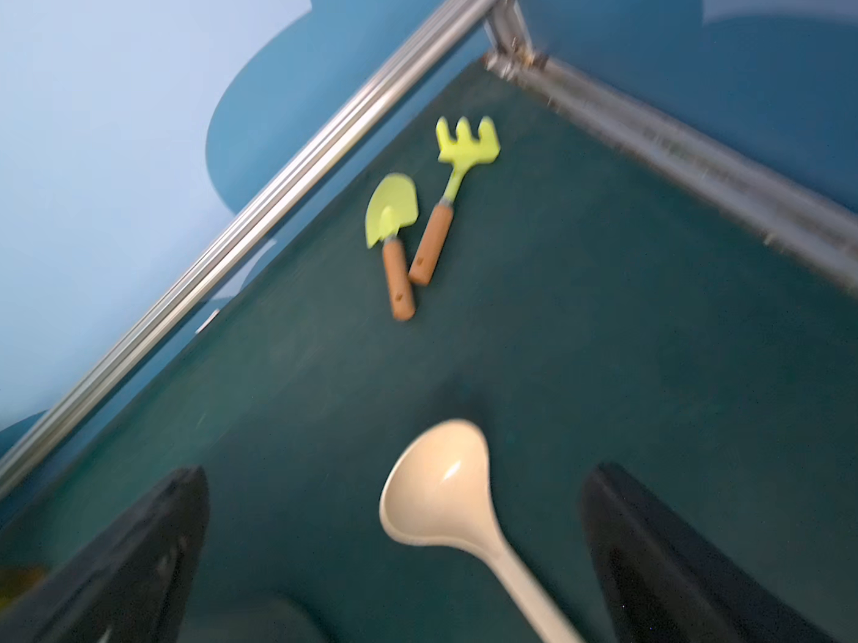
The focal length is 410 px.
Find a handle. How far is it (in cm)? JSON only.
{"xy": [444, 211], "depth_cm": 44.5}
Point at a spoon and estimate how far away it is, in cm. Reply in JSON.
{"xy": [436, 494], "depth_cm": 32.0}
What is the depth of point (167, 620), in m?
0.084
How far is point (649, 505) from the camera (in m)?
0.079
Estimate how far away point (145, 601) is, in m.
0.080
